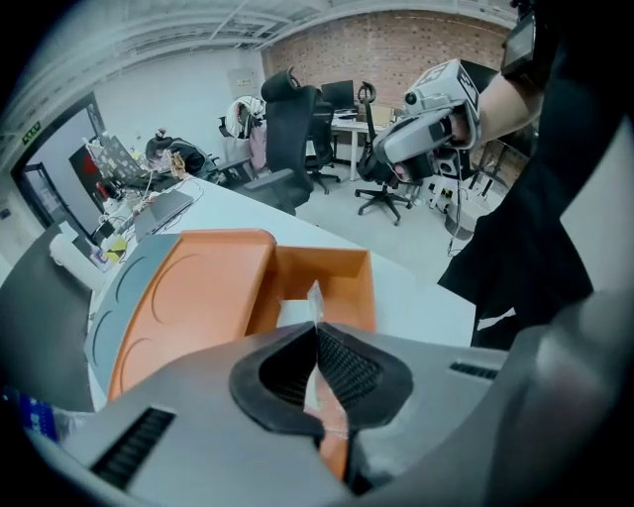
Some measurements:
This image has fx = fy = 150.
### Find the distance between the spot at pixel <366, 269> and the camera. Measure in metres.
The z-distance from the camera to the spot at pixel <366, 269> is 0.139 meters.

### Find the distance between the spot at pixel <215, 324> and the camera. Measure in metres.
The z-distance from the camera to the spot at pixel <215, 324> is 0.094 meters.

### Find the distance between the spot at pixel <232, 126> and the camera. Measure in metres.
The z-distance from the camera to the spot at pixel <232, 126> is 1.026 meters.

